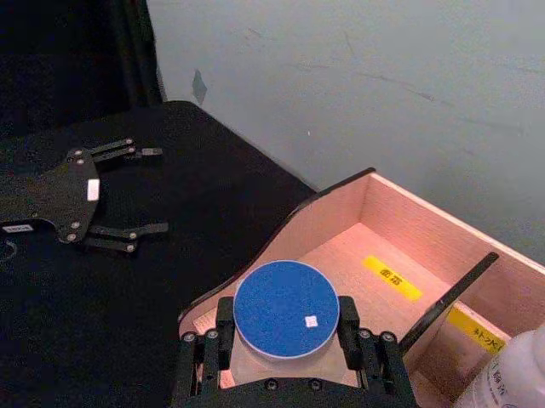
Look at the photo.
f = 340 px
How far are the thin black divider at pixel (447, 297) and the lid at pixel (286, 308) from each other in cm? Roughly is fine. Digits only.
10
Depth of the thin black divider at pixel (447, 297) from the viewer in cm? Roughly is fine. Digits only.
19
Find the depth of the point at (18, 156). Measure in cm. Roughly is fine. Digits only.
58
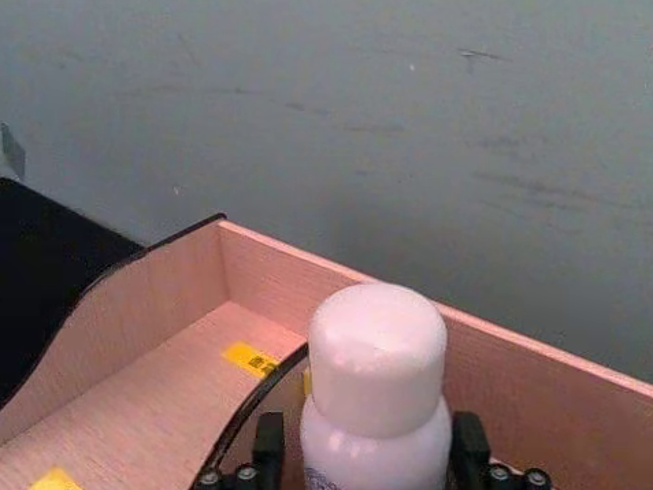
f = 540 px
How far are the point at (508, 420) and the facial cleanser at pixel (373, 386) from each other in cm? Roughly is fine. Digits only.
13
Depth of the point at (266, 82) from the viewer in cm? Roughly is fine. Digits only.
36
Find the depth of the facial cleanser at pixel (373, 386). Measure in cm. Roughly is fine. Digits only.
13
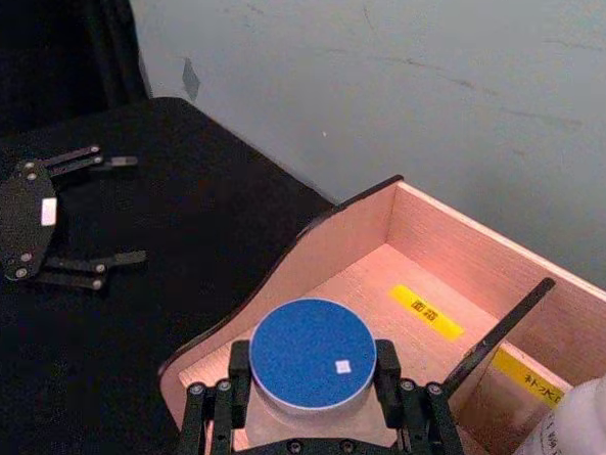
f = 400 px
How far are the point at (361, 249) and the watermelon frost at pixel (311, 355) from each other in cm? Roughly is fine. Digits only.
15
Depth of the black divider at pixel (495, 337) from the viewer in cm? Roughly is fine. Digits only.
18
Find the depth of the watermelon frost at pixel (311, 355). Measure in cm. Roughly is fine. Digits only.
14
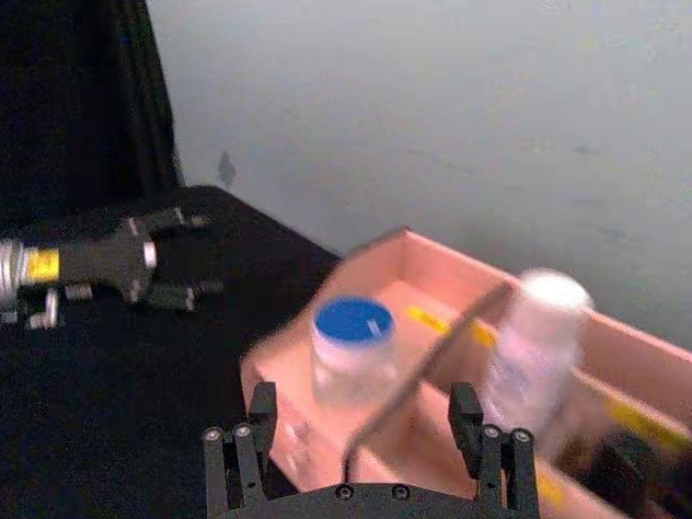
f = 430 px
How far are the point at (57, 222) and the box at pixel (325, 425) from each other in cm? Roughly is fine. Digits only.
69
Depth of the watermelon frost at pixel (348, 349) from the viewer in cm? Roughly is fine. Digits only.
26
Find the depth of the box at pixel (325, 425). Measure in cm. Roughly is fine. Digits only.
28
